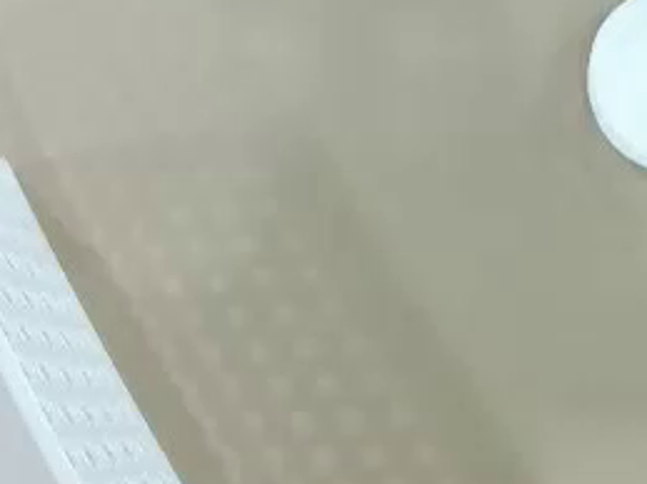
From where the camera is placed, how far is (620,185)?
0.25 meters

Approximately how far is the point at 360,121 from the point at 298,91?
0.86 inches

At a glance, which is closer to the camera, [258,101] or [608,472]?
[608,472]

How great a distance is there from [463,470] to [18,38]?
205 millimetres

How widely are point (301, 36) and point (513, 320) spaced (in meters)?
0.11

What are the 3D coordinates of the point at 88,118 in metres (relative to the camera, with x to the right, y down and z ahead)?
(-0.077, -0.040, 0.287)

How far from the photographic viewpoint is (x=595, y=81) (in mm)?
242

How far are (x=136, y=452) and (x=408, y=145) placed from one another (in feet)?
0.39

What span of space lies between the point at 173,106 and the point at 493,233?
0.11 meters

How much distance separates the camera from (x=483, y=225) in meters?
0.25

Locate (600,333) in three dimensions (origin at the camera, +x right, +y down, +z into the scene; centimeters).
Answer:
(7.6, 2.5, 24.1)

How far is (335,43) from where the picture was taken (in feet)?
0.89

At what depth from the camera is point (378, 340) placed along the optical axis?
0.838ft

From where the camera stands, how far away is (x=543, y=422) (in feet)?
0.79

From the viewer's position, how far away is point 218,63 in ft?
0.92

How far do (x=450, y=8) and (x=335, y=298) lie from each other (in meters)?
0.09

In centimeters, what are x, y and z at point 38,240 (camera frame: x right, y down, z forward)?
(-9.0, -0.1, 27.5)

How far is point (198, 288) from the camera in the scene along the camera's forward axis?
0.27 meters

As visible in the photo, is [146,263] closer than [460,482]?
No

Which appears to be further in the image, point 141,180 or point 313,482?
point 141,180

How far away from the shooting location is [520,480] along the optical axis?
24.0 centimetres
